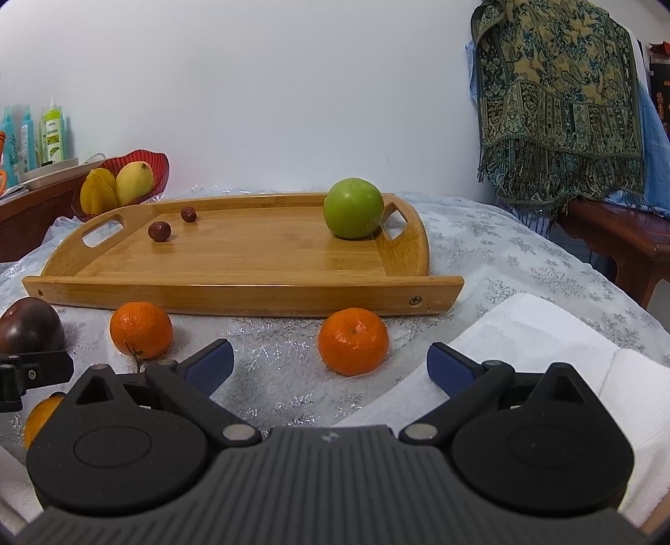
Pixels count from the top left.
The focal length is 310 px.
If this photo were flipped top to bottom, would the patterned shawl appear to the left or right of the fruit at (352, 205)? right
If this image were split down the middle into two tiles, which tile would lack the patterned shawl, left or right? left
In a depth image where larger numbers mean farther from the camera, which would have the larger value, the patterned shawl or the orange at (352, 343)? the patterned shawl
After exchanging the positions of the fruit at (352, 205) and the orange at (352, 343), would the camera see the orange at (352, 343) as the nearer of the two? no
